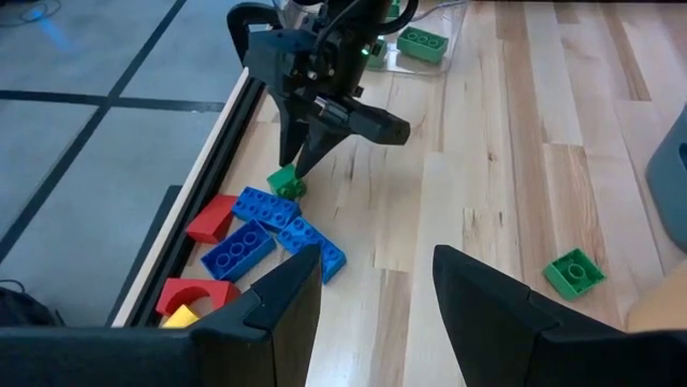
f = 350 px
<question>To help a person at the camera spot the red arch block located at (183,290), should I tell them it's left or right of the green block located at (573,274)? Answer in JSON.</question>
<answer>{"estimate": "left"}</answer>
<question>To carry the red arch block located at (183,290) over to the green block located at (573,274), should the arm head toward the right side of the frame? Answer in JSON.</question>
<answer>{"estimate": "yes"}</answer>
